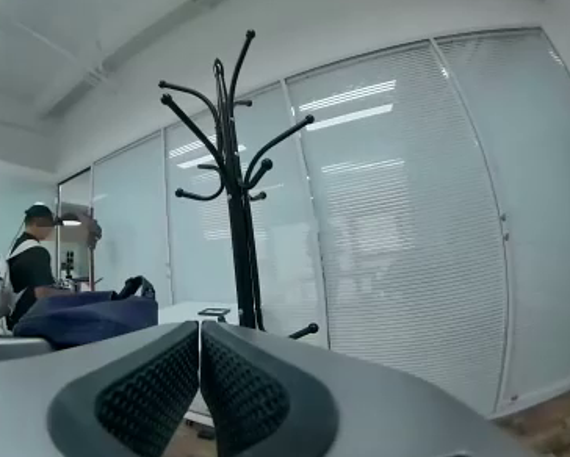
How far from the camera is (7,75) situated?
3.601 feet

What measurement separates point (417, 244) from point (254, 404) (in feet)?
4.736

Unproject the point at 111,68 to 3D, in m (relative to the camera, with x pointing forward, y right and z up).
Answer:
(1.862, -1.853, 1.886)

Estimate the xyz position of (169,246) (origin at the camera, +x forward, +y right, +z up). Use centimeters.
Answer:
(162.9, -84.9, -14.8)

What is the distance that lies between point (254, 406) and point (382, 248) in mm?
1397

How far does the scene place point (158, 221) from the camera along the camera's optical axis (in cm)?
166.8

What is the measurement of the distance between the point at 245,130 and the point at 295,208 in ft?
2.149

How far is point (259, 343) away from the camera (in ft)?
0.279

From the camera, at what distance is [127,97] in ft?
6.064

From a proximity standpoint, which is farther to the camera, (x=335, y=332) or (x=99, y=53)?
(x=99, y=53)

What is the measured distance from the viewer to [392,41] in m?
1.333

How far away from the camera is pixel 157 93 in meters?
1.758

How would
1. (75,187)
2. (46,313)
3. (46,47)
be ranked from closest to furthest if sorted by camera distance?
(46,313), (46,47), (75,187)

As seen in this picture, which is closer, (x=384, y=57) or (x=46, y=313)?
(x=46, y=313)

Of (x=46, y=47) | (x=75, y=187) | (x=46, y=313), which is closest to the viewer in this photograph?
(x=46, y=313)

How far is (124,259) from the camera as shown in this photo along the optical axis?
5.677ft

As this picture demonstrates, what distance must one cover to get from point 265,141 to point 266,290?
960 mm

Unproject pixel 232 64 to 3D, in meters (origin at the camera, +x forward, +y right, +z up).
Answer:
(1.593, -0.336, 1.283)

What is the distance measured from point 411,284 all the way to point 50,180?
3.912 meters

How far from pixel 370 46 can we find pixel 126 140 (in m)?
2.181

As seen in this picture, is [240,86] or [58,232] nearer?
[240,86]

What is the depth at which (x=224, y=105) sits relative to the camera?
51.4 cm

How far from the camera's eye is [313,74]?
1.469 m
